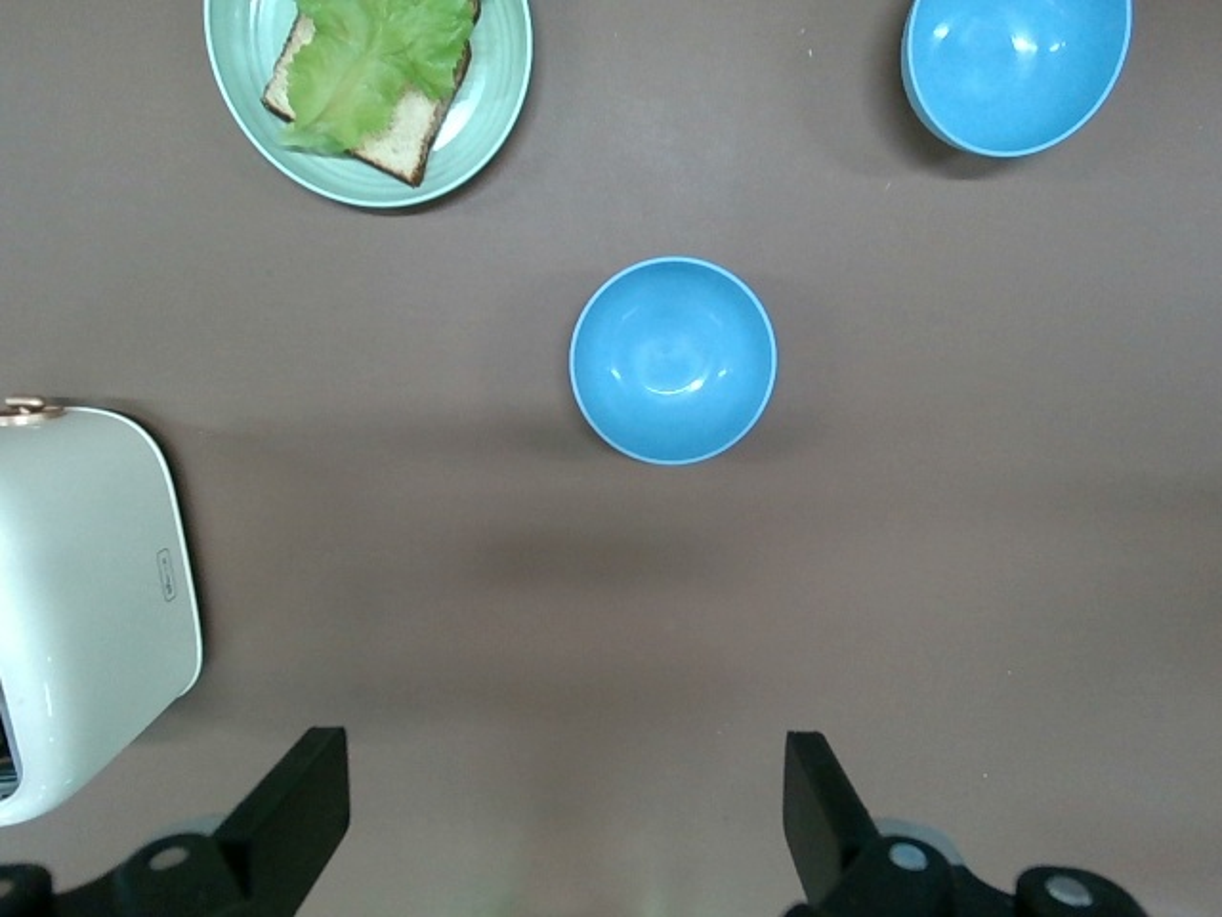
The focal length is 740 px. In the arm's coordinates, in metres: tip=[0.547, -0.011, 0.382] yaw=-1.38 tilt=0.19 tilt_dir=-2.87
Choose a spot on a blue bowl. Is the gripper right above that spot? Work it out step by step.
Blue bowl: pixel (673, 354)
Spot straight below the gripper: (592, 419)
Offset right in the image ≈ 0.056 m
Offset up in the image ≈ 0.037 m
Image right, in the arm's axes = (cos(yaw), sin(yaw)) = (cos(-1.38), sin(-1.38)) = (0.190, -0.982)
Image up, in the arm's axes = (-sin(yaw), cos(yaw)) = (0.982, 0.190)
Move = offset right × image right + offset up × image up = 0.056 × (0.190, -0.982) + 0.037 × (0.982, 0.190) = (0.047, -0.048) m
Target = tip + move = (0.547, -0.011) + (0.047, -0.048) = (0.594, -0.059) m
Distance to move = √(0.047² + (-0.048)²) = 0.067 m
Lined up (within 0.02 m)? 0.067 ≥ 0.02, so no
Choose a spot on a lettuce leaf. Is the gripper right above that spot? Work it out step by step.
Lettuce leaf: pixel (371, 48)
Spot straight below the gripper: (592, 419)
Offset right in the image ≈ -0.129 m
Offset up in the image ≈ 0.228 m
Image right, in the arm's axes = (cos(yaw), sin(yaw)) = (cos(-1.38), sin(-1.38)) = (0.190, -0.982)
Image up, in the arm's axes = (-sin(yaw), cos(yaw)) = (0.982, 0.190)
Move = offset right × image right + offset up × image up = -0.129 × (0.190, -0.982) + 0.228 × (0.982, 0.190) = (0.199, 0.170) m
Target = tip + move = (0.547, -0.011) + (0.199, 0.170) = (0.746, 0.159) m
Distance to move = √(0.199² + 0.170²) = 0.262 m
Lined up (within 0.02 m)? 0.262 ≥ 0.02, so no
